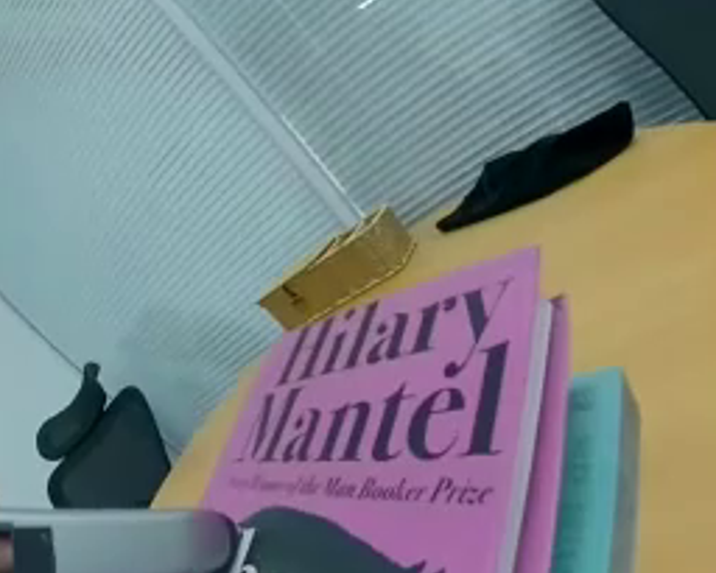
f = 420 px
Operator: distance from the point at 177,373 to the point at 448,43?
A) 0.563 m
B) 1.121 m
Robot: B) 1.121 m
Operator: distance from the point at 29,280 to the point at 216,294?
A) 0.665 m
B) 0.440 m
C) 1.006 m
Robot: A) 0.665 m
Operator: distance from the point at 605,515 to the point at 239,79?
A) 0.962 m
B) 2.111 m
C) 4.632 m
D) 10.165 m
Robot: A) 0.962 m
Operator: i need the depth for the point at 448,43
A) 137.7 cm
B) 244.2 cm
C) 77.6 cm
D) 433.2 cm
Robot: C) 77.6 cm
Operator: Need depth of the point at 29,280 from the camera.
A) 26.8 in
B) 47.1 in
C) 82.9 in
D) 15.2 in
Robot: B) 47.1 in
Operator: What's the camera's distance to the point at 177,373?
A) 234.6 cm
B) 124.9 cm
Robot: B) 124.9 cm
